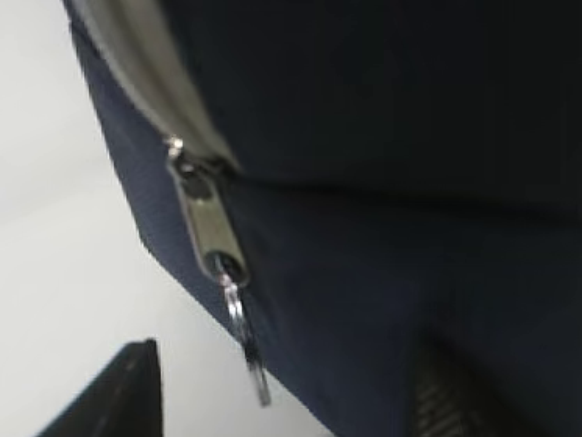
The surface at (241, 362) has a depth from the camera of 20 cm.
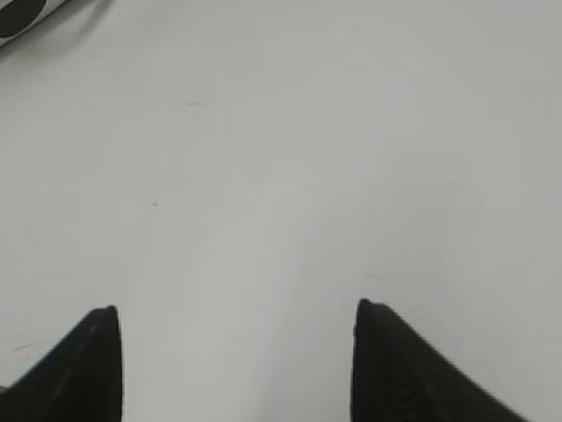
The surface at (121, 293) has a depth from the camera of 37 cm.
